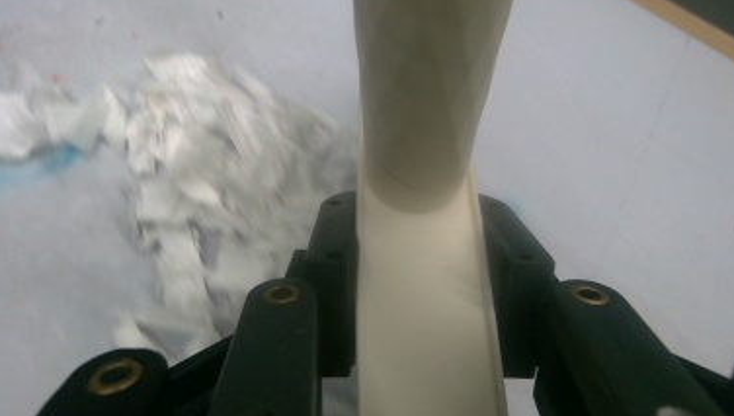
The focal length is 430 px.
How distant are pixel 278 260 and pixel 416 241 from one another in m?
0.079

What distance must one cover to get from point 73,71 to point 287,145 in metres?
0.099

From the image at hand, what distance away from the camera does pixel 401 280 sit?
3.37 inches

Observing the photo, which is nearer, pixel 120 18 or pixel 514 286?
pixel 514 286

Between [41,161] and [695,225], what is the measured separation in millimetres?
306

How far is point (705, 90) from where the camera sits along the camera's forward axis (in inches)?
11.66

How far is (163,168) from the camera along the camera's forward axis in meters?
0.166

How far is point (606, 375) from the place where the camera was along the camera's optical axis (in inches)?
2.11

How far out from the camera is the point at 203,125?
178mm

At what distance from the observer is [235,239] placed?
0.156m

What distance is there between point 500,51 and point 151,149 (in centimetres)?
20.8

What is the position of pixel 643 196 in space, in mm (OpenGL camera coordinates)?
(149, 6, -224)

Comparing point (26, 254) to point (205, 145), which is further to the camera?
point (205, 145)

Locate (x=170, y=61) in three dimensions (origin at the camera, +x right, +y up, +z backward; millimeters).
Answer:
(-92, 69, -202)

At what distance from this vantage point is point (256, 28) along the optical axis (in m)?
0.227

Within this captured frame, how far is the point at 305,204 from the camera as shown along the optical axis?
0.173 metres

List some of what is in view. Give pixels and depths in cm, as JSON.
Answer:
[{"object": "cream brush handle", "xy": [422, 303], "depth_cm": 8.2}]

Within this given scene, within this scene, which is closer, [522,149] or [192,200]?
[192,200]
